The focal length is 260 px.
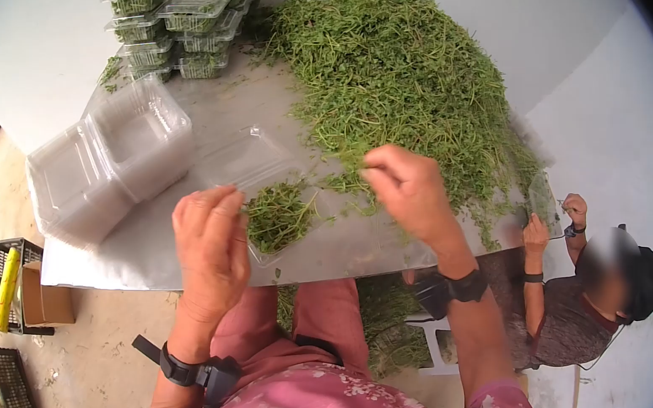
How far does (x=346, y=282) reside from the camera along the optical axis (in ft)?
1.705

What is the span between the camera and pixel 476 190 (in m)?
0.557

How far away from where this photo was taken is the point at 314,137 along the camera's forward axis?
0.473m

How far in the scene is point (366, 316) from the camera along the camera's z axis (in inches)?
42.03

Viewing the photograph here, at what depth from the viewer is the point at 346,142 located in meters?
0.464

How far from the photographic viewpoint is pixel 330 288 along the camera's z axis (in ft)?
1.687

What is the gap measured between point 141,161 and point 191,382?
26.8 centimetres

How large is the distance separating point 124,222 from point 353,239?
356mm

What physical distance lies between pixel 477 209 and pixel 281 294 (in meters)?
0.857

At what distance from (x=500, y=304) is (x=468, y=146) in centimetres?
56.4

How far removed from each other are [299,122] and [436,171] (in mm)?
305

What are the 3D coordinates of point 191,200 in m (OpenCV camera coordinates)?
(-0.134, -0.005, 0.234)

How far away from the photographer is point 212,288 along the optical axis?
212 mm

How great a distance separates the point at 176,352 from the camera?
0.704 feet

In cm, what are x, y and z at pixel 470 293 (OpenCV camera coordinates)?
(17.1, 9.9, 25.7)

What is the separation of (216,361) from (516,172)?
3.105ft

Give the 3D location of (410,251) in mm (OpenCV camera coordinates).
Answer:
(145, 78, 422)

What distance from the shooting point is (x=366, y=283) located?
108.2 cm
